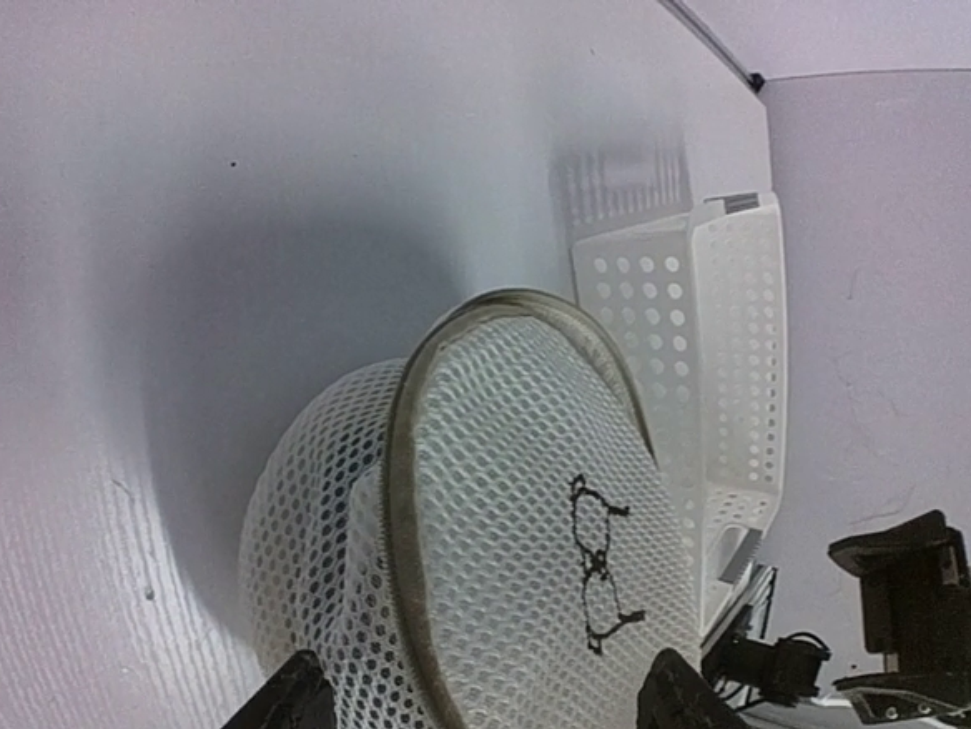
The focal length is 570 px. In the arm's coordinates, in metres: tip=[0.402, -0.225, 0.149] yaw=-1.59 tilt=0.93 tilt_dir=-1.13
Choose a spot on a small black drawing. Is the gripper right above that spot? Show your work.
Small black drawing: at (591, 511)
Going straight down, the gripper lands at: (418, 650)
Error right in the image ≈ 0.081 m
Error up in the image ≈ 0.009 m
Image right, in the arm's axes = (cos(yaw), sin(yaw)) = (cos(-1.59), sin(-1.59)) = (-0.019, -1.000)
Image up, in the arm's axes = (-sin(yaw), cos(yaw)) = (1.000, -0.019)
Move = error right × image right + error up × image up = 0.081 × (-0.019, -1.000) + 0.009 × (1.000, -0.019) = (0.007, -0.081) m
Goal = tip + move = (0.402, -0.225) + (0.007, -0.081) = (0.409, -0.306) m
Distance to move = √(0.007² + (-0.081)²) = 0.081 m
Lined up (within 0.02 m)? 0.081 ≥ 0.02, so no
